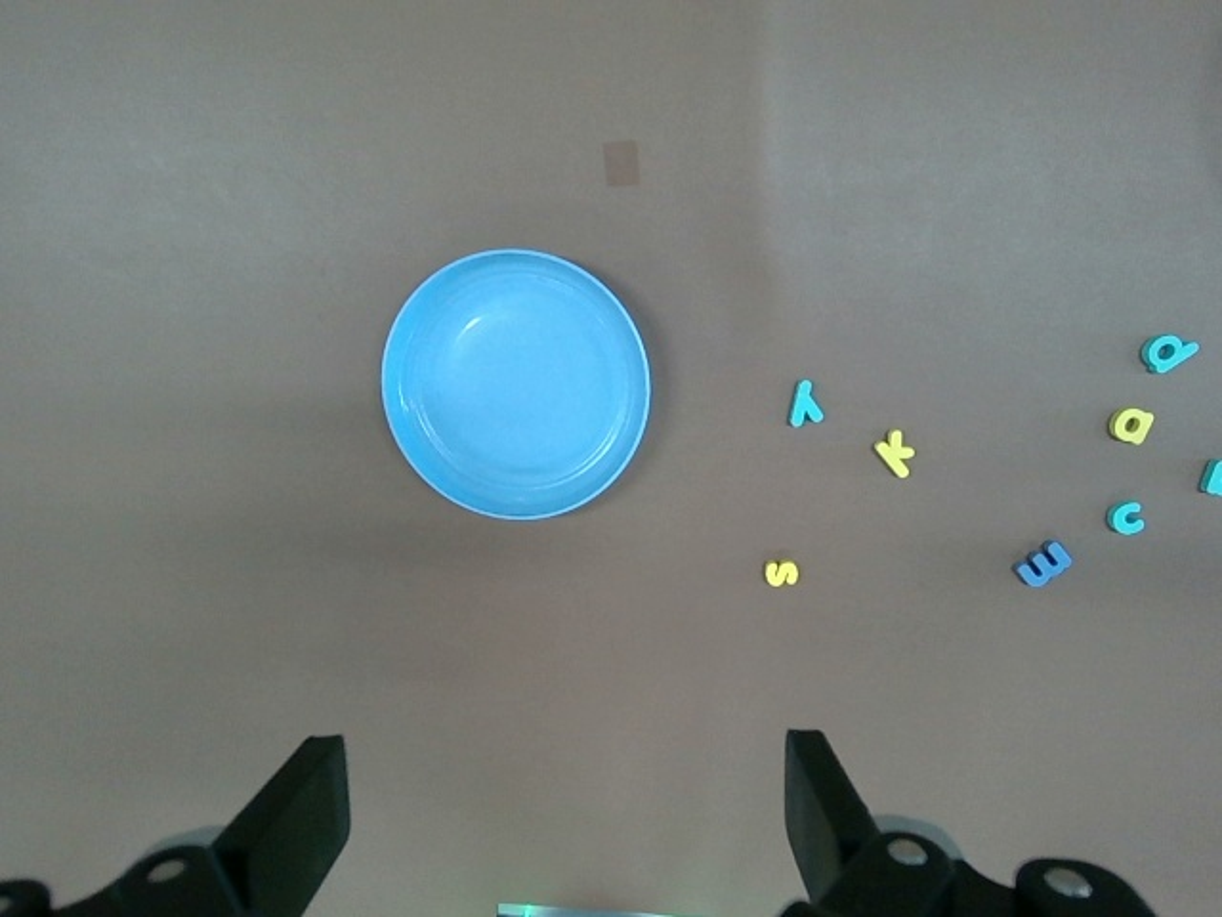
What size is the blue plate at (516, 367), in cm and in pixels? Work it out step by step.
Actual size ≈ 19.8 cm
Edges: (382, 384), (650, 384)
Apparent size = 650 - 382 = 268 px
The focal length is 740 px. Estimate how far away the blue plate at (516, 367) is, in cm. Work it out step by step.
Depth = focal length · actual size / apparent size = 740 · 19.8 / 268 = 54.7 cm
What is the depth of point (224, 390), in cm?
58.0
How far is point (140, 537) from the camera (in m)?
0.614
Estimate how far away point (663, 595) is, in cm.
60.0
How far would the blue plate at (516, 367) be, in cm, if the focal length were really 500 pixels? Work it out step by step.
Depth = focal length · actual size / apparent size = 500 · 19.8 / 268 = 36.9 cm
